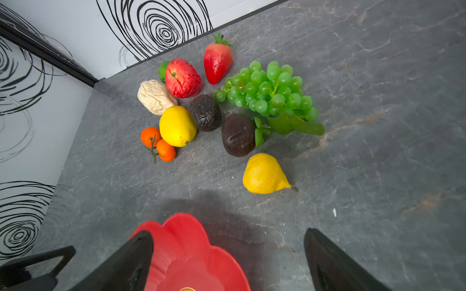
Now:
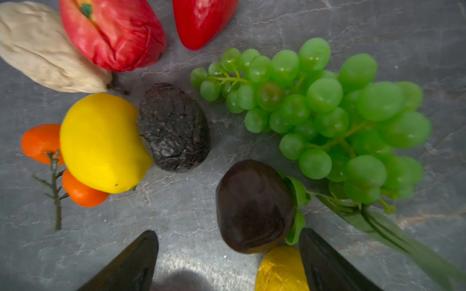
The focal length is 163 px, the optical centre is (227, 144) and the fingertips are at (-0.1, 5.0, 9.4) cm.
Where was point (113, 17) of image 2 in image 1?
[182, 74]
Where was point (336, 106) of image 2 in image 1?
[263, 80]
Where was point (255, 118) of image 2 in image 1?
[238, 99]
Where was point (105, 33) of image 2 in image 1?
[179, 81]
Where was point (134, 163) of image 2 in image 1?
[188, 129]
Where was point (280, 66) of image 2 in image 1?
[242, 73]
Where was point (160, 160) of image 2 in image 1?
[200, 125]
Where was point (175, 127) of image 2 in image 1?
[204, 105]
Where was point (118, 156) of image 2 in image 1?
[182, 124]
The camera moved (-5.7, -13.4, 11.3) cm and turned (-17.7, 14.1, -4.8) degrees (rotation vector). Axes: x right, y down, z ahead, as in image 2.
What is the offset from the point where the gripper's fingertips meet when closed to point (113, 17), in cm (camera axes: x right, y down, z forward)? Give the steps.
Same point in image 1: (182, 74)
Lens distortion: small, but non-square pixels can throw off triangulation
Depth by eye: about 11.5 cm
Right of the camera: about -8.0 cm
Down from the camera: about -8.4 cm
Offset = (right, down, depth) - fingertips = (-8.0, -8.4, 11.5) - (-0.1, 5.0, 9.4) = (-7.9, -13.4, 2.1) cm
If I closed now, would that point be between the fingertips? no
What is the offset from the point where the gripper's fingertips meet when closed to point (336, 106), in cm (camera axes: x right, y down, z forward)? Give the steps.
Same point in image 1: (263, 80)
Lens distortion: small
With the camera's turn undone = (263, 80) rotated by (17.7, -14.1, 4.8) degrees = (233, 17)
Shift in x = 233 - 336 = -103 px
Pixels from centre = 233 - 227 = 6 px
Depth = (focal length * move right - pixels from centre * move ahead) / shift = (163 * (-5.7) - 6 * 11.3) / (-103) = (-929.1 - 67.8) / (-103) = -996.9 / (-103) = 9.7 cm
Right of the camera: about 6.5 cm
Down from the camera: about -2.1 cm
Offset = (right, down, depth) - fingertips = (6.5, -2.1, 9.7) - (-0.1, 5.0, 9.4) = (6.6, -7.1, 0.3) cm
If I closed now, would that point be between the fingertips? no
